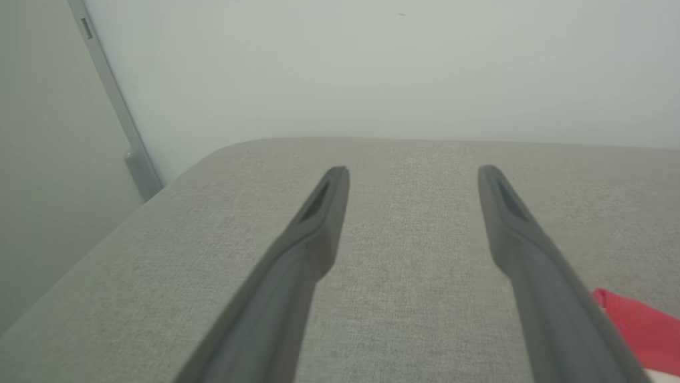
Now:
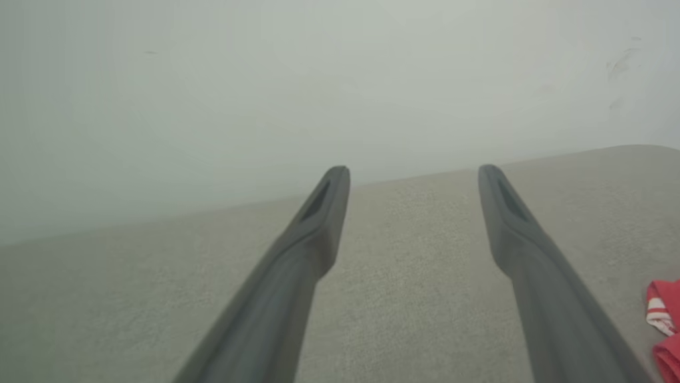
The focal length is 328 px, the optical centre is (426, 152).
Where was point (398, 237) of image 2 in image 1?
[596, 182]
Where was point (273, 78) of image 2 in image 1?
[487, 41]
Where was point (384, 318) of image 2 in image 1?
[595, 231]
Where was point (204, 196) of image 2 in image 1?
[413, 130]
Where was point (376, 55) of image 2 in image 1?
[578, 28]
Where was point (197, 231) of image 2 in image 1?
[432, 149]
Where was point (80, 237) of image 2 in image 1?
[354, 139]
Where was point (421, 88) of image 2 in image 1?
[613, 63]
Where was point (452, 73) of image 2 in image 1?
[649, 51]
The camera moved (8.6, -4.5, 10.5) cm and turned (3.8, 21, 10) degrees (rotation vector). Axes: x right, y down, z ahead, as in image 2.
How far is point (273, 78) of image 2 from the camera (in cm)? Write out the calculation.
In image 1: (487, 41)
Lens distortion: small
With the camera's turn undone = (487, 41) rotated by (-3.8, -21, -10) degrees = (348, 66)
Shift in x = 348 − 273 = 75 px
Pixels from centre = 348 − 426 = -78 px
Depth = (focal length × move right − pixels from centre × move ahead) / shift = (328 × 8.6 − (-78) × 10.5) / 75 = (2820.8 − (-819)) / 75 = 3639.8 / 75 = 48.5 cm
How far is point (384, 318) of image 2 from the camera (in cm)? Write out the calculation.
In image 1: (595, 231)
Lens distortion: small
With the camera's turn undone = (595, 231) rotated by (-3.8, -21, -10) degrees = (475, 226)
Shift in y = 226 − 318 = -92 px
Pixels from centre = 226 − 152 = 74 px
Depth = (focal length × move down − pixels from centre × move ahead) / shift = (328 × (-4.5) − 74 × 10.5) / (-92) = (-1476 − 777) / (-92) = -2253 / (-92) = 24.5 cm
